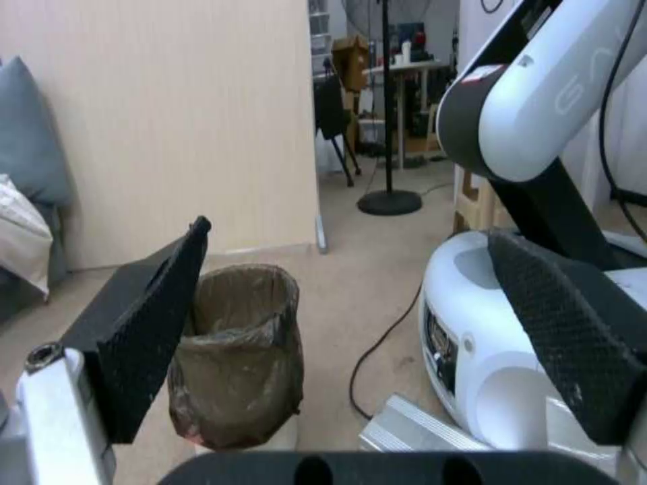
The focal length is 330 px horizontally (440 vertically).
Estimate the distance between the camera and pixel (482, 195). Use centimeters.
137 centimetres
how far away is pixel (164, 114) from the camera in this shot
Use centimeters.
149 centimetres
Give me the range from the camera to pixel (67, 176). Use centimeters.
151 centimetres
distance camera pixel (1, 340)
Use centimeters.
111 centimetres
